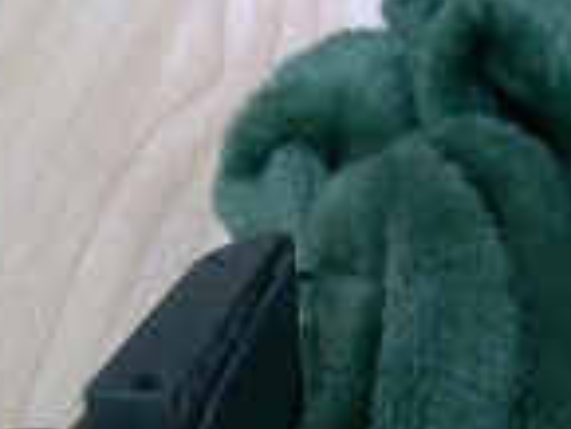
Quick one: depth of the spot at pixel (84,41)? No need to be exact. Depth: 9 in.
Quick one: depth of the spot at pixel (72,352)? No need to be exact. Depth: 8 in.
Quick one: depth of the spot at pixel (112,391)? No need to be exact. Depth: 3 in.
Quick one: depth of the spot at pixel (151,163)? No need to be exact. Depth: 8 in.
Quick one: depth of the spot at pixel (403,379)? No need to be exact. Depth: 3 in.
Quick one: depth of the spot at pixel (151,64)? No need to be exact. Depth: 9 in.
